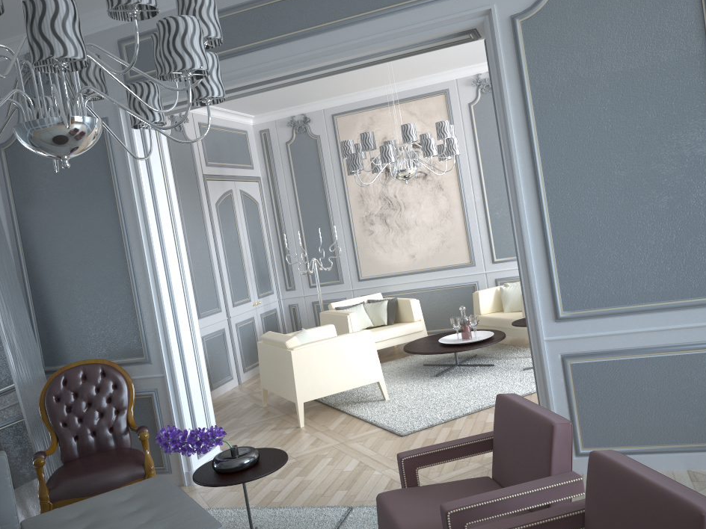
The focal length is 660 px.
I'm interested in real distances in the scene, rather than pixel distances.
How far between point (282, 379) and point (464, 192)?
9.78ft

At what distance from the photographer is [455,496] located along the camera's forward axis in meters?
2.32

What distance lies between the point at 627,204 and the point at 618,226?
0.11m

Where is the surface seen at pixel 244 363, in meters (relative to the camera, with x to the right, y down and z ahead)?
(-1.08, 0.99, 6.61)

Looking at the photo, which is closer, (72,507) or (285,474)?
(72,507)

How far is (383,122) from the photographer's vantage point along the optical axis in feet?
23.0

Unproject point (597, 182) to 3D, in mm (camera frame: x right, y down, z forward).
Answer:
(1115, -373, 3007)

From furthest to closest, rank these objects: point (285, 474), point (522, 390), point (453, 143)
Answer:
point (453, 143)
point (522, 390)
point (285, 474)

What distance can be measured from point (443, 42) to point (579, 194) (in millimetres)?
1039

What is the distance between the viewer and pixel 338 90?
6748 mm

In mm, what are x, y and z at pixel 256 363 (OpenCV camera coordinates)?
(-992, 1023, 6862)

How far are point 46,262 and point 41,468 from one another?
4.28 ft

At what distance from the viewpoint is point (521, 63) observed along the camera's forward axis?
3.04m

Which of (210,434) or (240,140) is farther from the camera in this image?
(240,140)

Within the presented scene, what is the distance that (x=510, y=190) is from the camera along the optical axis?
10.3 ft

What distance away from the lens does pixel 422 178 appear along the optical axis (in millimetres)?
6943

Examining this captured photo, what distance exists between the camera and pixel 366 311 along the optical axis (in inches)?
262

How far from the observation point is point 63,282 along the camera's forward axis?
13.2 ft

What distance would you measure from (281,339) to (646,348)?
2666mm

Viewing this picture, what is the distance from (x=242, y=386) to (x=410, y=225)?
2.40 metres

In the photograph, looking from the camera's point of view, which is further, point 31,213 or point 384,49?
point 31,213

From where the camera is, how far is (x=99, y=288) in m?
3.95

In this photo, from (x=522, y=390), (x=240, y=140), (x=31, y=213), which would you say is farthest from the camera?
(x=240, y=140)
